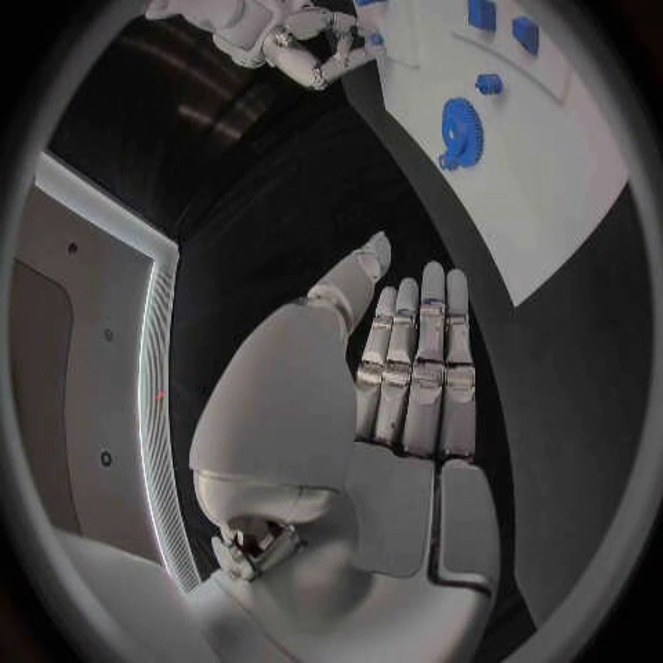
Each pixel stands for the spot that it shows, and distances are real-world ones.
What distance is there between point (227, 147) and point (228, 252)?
0.70 metres

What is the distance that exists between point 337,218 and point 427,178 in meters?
0.56

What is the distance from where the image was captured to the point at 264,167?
3.454ft

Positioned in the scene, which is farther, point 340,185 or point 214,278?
point 214,278

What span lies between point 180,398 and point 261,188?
1223mm

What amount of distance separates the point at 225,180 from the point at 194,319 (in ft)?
2.97

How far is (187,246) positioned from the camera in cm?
129.8

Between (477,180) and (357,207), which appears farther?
(357,207)

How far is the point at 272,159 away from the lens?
1.04 metres

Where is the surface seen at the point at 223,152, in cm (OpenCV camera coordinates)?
(-81.0, -106.6, 100.3)

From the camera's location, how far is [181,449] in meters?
0.90

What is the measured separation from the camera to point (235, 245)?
0.99 m

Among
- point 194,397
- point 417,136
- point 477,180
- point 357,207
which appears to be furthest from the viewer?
point 194,397

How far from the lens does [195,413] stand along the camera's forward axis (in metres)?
0.89

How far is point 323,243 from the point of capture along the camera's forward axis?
2.486 ft

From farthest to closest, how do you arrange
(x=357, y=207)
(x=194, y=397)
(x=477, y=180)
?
1. (x=194, y=397)
2. (x=357, y=207)
3. (x=477, y=180)

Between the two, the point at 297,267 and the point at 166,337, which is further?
the point at 166,337

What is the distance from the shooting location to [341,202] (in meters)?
0.77

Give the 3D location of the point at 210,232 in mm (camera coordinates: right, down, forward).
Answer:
(-913, -597, 1156)

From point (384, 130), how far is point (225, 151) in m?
1.33

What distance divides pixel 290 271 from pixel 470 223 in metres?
0.71

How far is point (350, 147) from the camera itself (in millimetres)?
818

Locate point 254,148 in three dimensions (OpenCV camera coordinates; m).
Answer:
(-0.569, -1.078, 1.052)
